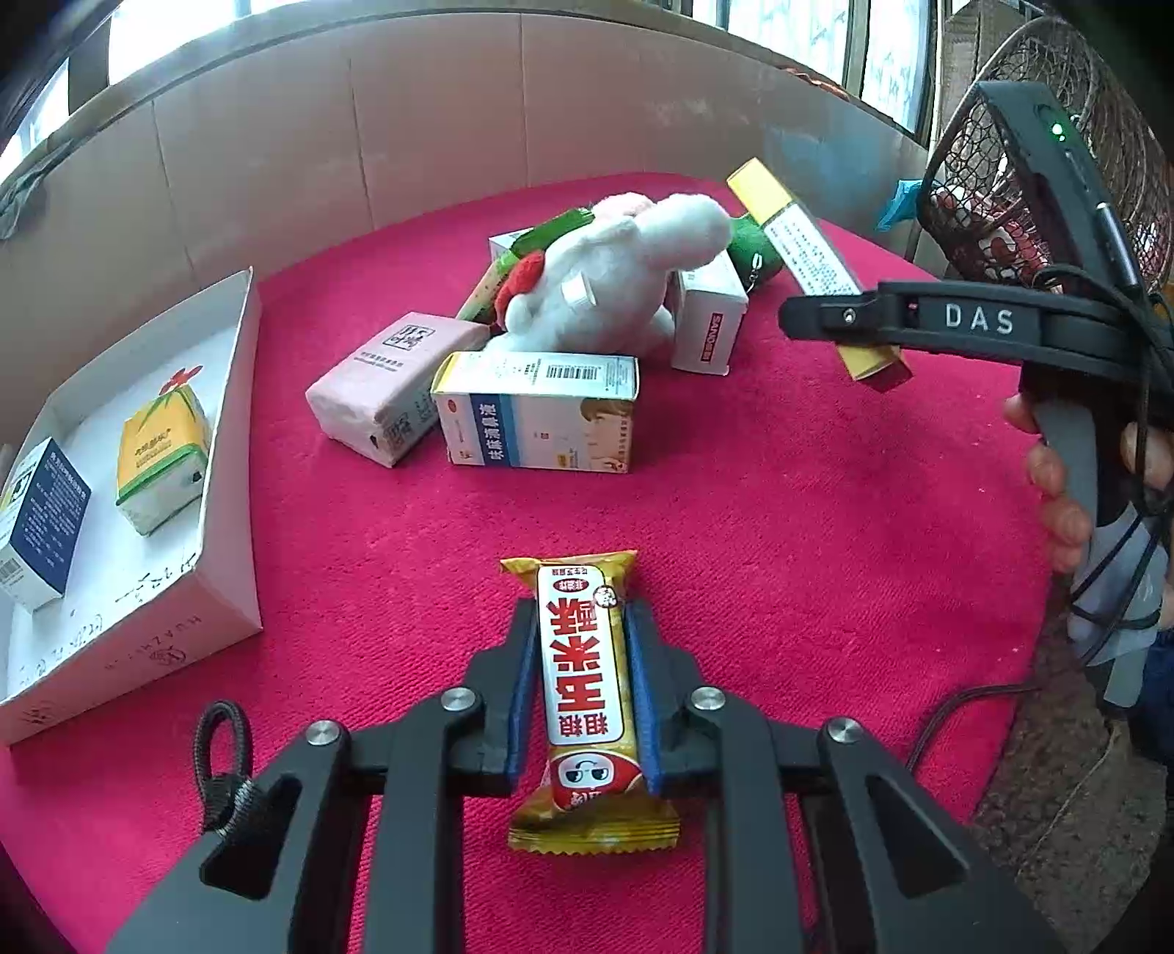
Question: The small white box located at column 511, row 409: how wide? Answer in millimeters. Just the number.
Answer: 41

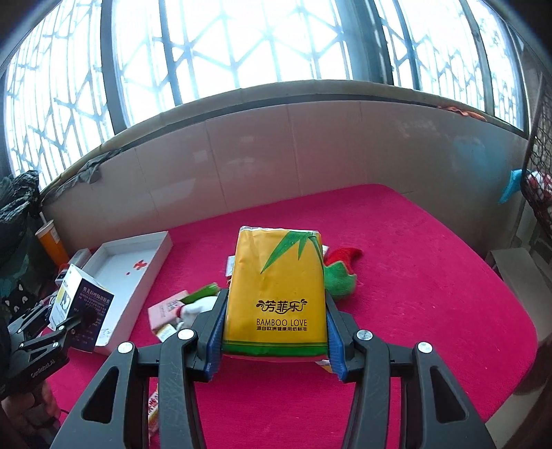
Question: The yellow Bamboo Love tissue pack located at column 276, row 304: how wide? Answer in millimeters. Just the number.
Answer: 45

